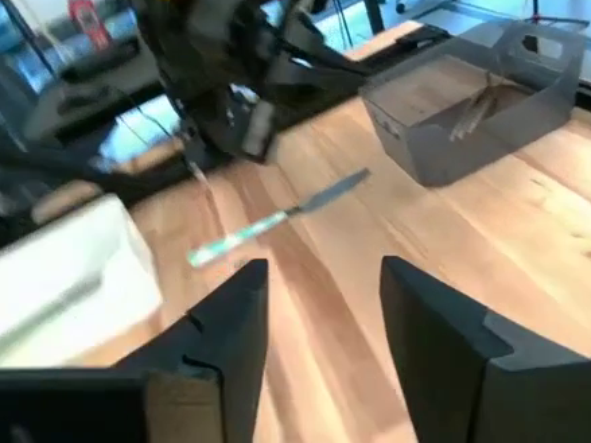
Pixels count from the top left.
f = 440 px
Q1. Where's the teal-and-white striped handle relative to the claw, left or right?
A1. Left.

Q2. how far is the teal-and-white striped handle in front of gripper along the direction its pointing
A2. Approximately 35.8 cm.

